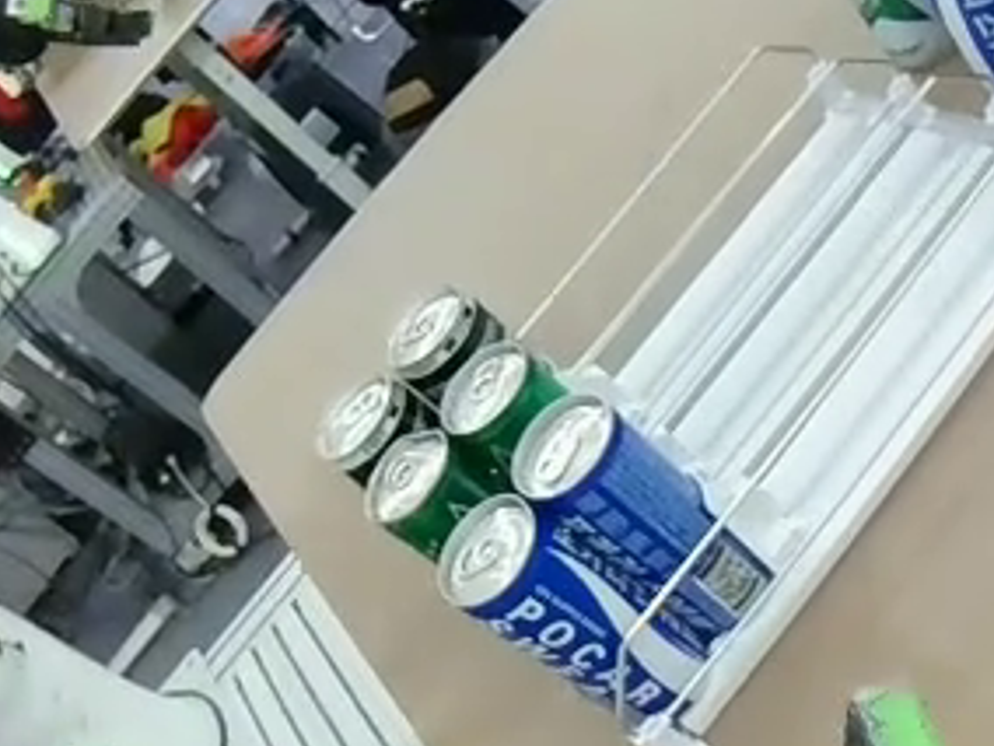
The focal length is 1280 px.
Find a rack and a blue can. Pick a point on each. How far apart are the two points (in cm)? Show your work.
Rack: pixel (817, 316), depth ≈ 67.8 cm
Blue can: pixel (505, 579), depth ≈ 50.6 cm
Difference across the image ≈ 19.6 cm
Depth difference = 67.8 − 50.6 = 17.2 cm
Straight-line distance = √(difference across the image² + depth difference²) = √(19.6² + 17.2²) = 26.1 cm
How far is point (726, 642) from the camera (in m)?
0.582
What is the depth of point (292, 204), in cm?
383.9
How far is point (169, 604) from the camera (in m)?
2.874
